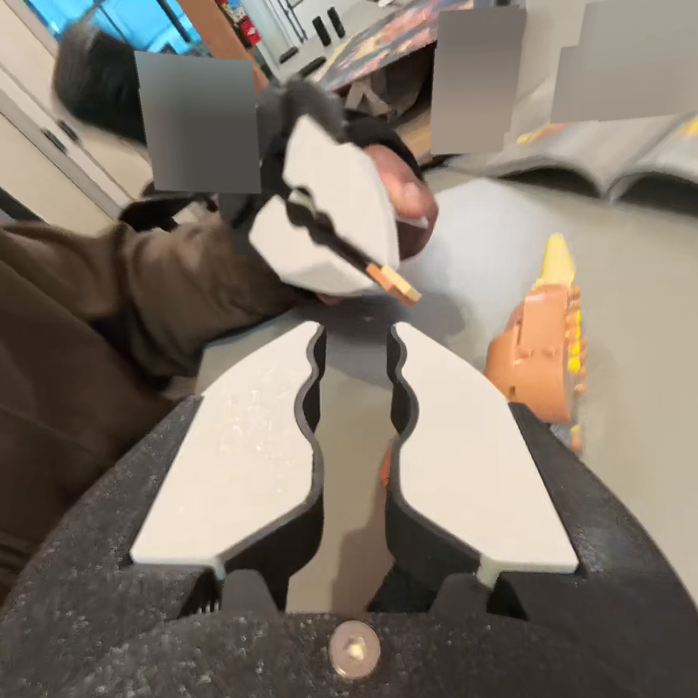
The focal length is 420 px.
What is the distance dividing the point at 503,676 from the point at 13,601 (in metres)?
0.064

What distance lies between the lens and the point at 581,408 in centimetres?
18.0

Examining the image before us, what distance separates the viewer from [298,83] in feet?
0.660

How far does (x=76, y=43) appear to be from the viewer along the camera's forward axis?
0.570 ft

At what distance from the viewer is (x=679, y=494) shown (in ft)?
0.467

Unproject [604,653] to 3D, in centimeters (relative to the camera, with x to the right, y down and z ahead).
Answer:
(3.3, 3.9, 5.3)

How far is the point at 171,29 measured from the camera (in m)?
5.052

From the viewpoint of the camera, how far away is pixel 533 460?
0.262 ft

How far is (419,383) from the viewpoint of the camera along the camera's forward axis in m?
0.100

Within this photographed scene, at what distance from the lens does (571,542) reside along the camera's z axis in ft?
0.216

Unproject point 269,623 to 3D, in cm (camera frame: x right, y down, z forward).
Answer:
(-1.0, 3.4, 5.2)

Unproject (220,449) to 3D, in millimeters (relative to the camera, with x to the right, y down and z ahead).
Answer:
(-25, 20, 82)

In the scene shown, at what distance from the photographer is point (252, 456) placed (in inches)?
3.14
